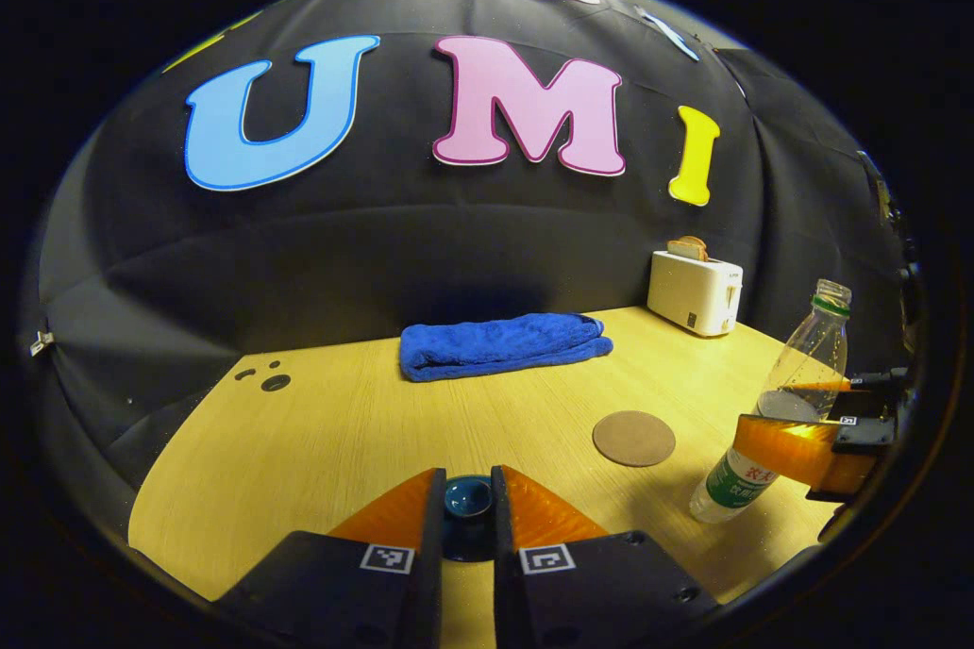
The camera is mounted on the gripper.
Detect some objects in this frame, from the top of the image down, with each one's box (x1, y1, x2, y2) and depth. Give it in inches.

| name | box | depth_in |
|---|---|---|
| white toaster | [647, 251, 743, 337] | 16.4 |
| blue towel | [400, 313, 613, 382] | 17.5 |
| round brown coaster | [593, 410, 676, 467] | 10.3 |

